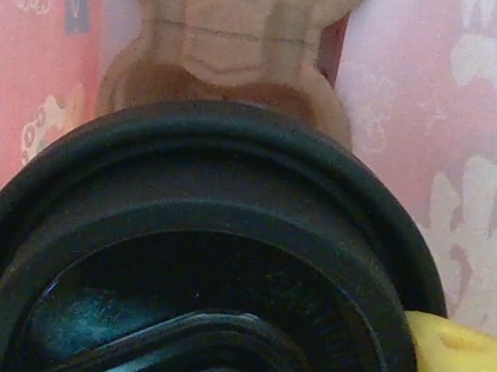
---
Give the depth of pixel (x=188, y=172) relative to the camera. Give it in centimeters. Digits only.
7.9
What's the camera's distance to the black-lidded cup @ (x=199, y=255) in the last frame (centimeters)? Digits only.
7.8
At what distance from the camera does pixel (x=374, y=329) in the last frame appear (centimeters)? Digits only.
7.9
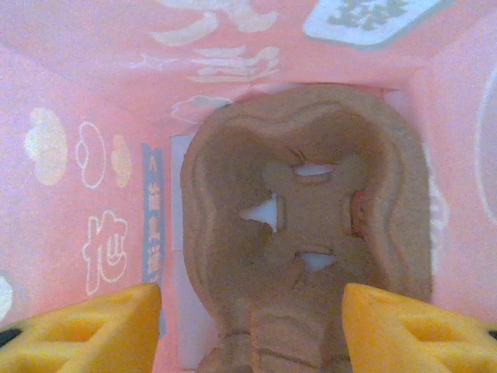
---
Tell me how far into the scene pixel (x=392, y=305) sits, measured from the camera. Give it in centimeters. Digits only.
7.5
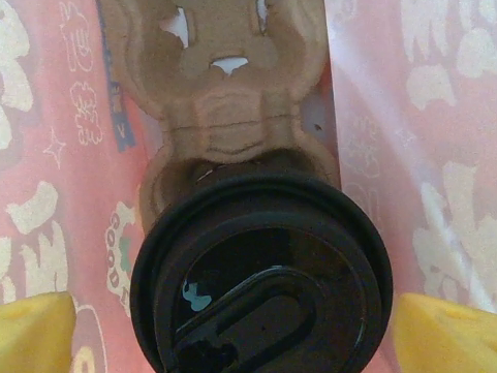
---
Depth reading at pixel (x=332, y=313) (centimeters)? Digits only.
12.7
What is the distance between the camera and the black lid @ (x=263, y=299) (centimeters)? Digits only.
12.5
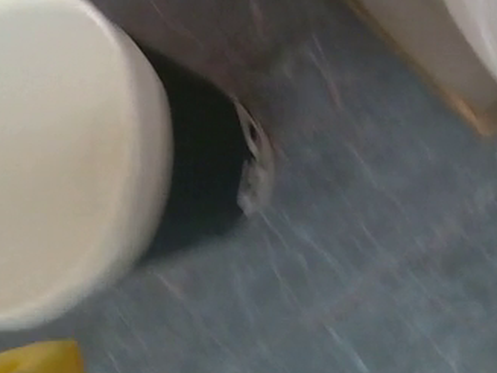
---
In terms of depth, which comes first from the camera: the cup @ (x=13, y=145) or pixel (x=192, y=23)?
cup @ (x=13, y=145)
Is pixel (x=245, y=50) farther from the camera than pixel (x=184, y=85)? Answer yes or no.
Yes.
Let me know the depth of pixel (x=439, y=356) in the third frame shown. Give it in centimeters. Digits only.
7.8
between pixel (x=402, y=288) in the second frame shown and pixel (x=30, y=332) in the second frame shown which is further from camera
pixel (x=402, y=288) in the second frame shown
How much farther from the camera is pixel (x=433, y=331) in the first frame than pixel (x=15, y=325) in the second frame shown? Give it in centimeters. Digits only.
2.2
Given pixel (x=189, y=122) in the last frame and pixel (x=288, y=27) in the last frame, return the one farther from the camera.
pixel (x=288, y=27) in the last frame
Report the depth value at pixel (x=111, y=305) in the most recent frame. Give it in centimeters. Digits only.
27.5
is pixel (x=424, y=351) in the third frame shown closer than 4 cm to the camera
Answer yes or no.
No.
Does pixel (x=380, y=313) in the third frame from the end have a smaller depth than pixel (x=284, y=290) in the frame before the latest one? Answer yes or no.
Yes.
